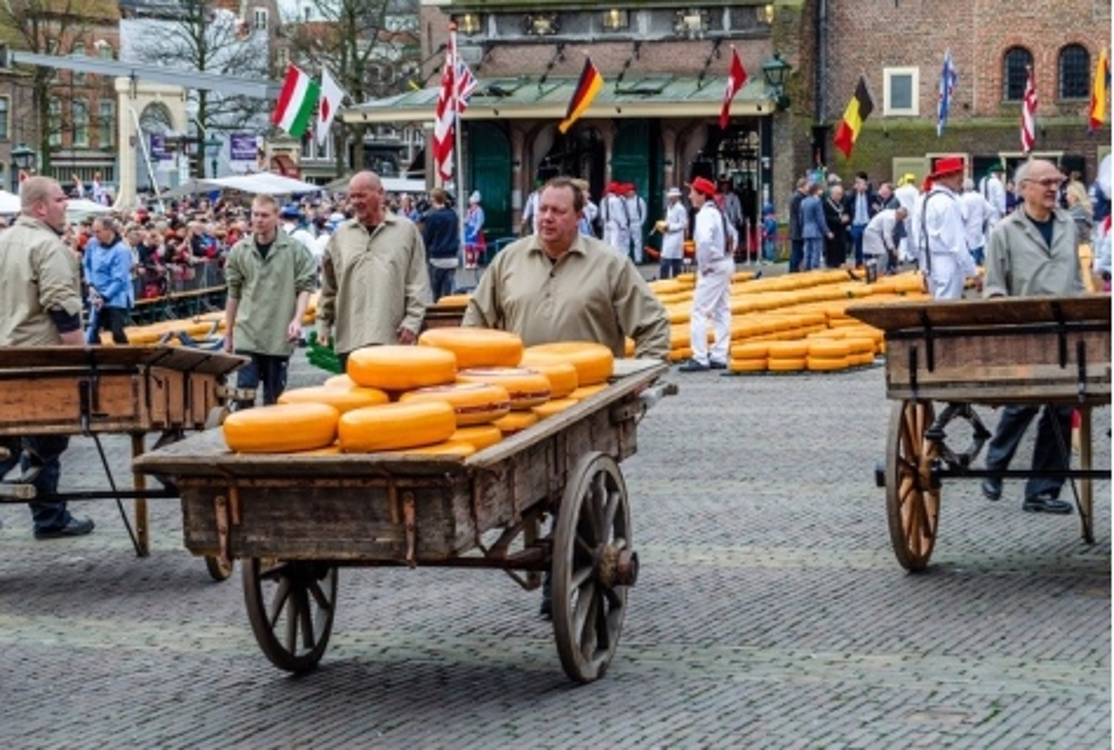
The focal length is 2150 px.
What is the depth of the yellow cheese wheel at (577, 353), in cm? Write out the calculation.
Edges: (524, 356), (613, 365)
Actual span ≈ 37.4 cm
Apparent span = √((613 − 524)² + (365 − 356)²) = 89 px
Depth = focal length × actual span ÷ apparent span = 2150 × 37.4 ÷ 89 = 903.5 cm
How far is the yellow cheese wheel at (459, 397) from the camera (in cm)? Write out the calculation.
Edges: (400, 401), (507, 392)
Actual span ≈ 38.9 cm
Apparent span = √((507 − 400)² + (401 − 392)²) = 107 px
Depth = focal length × actual span ÷ apparent span = 2150 × 38.9 ÷ 107 = 781.6 cm
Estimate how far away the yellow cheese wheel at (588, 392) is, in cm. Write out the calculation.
Edges: (570, 398), (607, 382)
Actual span ≈ 16.7 cm
Apparent span = √((607 − 570)² + (398 − 382)²) = 40 px
Depth = focal length × actual span ÷ apparent span = 2150 × 16.7 ÷ 40 = 897.6 cm
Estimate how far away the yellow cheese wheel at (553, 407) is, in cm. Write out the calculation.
Edges: (537, 416), (578, 399)
Actual span ≈ 17.3 cm
Apparent span = √((578 − 537)² + (416 − 399)²) = 44 px
Depth = focal length × actual span ÷ apparent span = 2150 × 17.3 ÷ 44 = 845.3 cm
